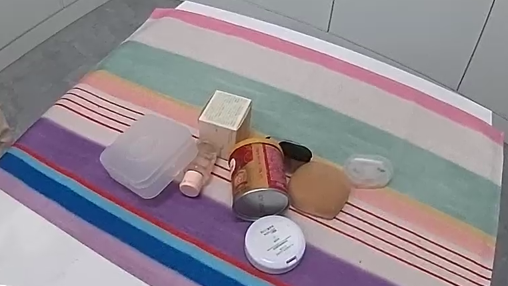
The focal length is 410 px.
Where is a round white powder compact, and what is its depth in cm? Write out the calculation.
Pixel: (274, 241)
Opposite edges: (245, 244), (305, 244)
Span in the image = 305 - 245 = 60 px
True span ≈ 5.7 cm
Distance = focal length · true span / span in the image = 410 · 5.7 / 60 = 39.0 cm
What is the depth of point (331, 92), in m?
0.519
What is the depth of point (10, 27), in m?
1.290
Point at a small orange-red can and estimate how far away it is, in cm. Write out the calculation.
Pixel: (255, 160)
Opposite edges: (254, 138), (262, 216)
Span in the image = √((262 - 254)² + (216 - 138)²) = 78 px
True span ≈ 7.5 cm
Distance = focal length · true span / span in the image = 410 · 7.5 / 78 = 39.4 cm
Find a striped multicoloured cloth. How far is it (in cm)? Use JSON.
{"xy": [419, 238], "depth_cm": 38.0}
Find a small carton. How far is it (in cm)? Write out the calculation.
Pixel: (226, 117)
Opposite edges: (217, 148), (233, 94)
Span in the image = √((233 - 217)² + (148 - 94)²) = 56 px
True span ≈ 6.2 cm
Distance = focal length · true span / span in the image = 410 · 6.2 / 56 = 45.4 cm
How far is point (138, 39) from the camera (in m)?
0.609
